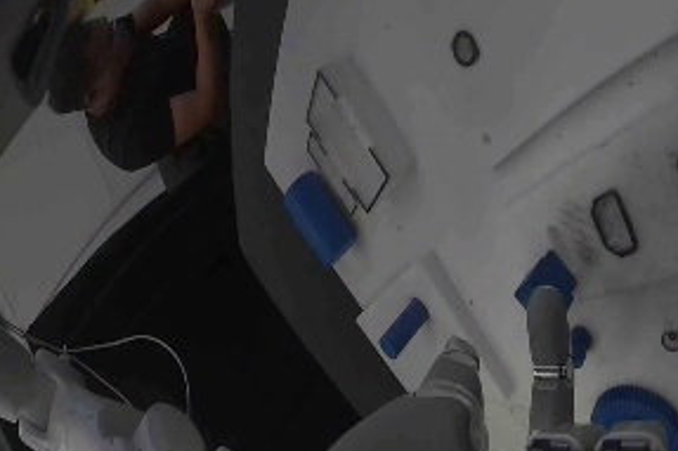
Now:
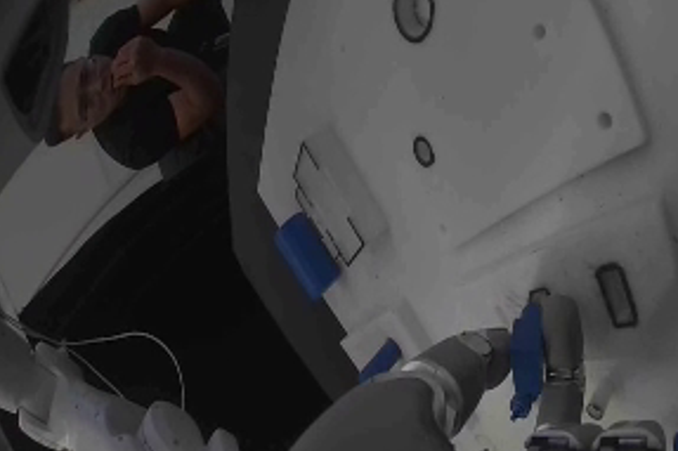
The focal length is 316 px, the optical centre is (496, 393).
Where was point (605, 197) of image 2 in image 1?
out of view
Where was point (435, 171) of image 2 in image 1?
[479, 69]
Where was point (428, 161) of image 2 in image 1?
[471, 59]
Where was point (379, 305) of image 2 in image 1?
[401, 264]
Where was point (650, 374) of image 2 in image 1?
out of view
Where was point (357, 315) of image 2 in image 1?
[375, 282]
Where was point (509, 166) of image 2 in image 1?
[573, 45]
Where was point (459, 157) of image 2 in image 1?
[510, 45]
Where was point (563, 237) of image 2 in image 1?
[637, 124]
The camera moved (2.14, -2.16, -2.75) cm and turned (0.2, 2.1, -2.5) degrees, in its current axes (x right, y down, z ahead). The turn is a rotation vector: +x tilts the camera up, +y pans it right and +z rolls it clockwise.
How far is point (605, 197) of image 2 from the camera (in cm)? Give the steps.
Same point in image 1: out of view, so can't triangulate
Depth ≈ 10.1 cm
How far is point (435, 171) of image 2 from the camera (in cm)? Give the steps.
Same point in image 1: (479, 69)
Lens distortion: too large to triangulate
Depth ≈ 12.7 cm
